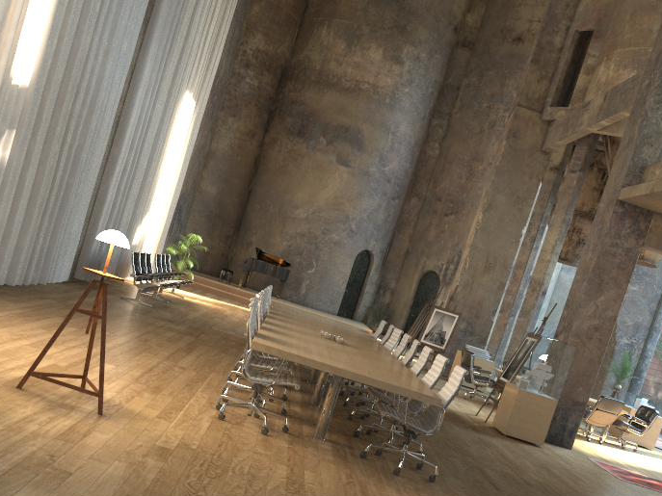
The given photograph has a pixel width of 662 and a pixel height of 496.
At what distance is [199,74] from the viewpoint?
2027 centimetres

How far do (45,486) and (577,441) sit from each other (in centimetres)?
1219

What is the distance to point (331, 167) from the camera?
1041 inches

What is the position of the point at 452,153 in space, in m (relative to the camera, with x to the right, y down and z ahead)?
(3.88, -2.98, 27.81)

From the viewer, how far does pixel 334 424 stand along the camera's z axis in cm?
860

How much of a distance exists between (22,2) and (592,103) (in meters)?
11.8

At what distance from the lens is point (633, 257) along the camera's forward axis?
13120 millimetres

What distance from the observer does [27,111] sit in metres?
9.78

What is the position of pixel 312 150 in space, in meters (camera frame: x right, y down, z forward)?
(-0.57, -2.96, 26.56)

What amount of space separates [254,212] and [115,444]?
22.2 meters

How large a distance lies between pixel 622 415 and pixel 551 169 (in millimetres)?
6959

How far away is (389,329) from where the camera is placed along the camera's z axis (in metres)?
12.7

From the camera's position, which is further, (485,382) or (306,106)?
(306,106)

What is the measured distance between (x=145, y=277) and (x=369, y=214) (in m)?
12.3

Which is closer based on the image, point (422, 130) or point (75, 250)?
point (75, 250)

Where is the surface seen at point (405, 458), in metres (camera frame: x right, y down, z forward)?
(0.71, 2.00, 7.90)

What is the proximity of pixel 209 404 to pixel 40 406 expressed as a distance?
2136mm

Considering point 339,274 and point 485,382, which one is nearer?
point 485,382

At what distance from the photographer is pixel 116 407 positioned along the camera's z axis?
6275 mm

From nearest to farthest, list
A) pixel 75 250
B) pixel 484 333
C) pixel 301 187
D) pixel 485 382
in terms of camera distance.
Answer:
pixel 75 250, pixel 485 382, pixel 484 333, pixel 301 187

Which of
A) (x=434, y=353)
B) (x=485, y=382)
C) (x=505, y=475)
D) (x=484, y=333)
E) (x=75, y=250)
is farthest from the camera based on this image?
(x=484, y=333)

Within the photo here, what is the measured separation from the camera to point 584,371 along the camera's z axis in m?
13.1

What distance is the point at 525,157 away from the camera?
20135 mm
